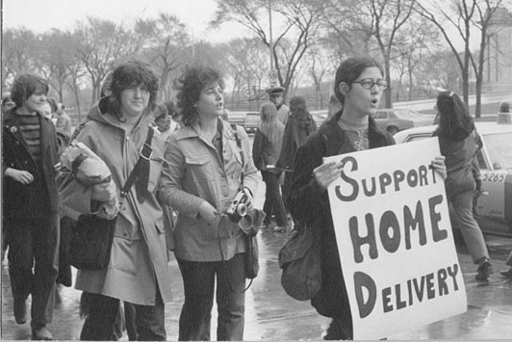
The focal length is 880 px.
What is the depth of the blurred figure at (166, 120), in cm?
804.3
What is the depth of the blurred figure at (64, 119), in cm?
671.9
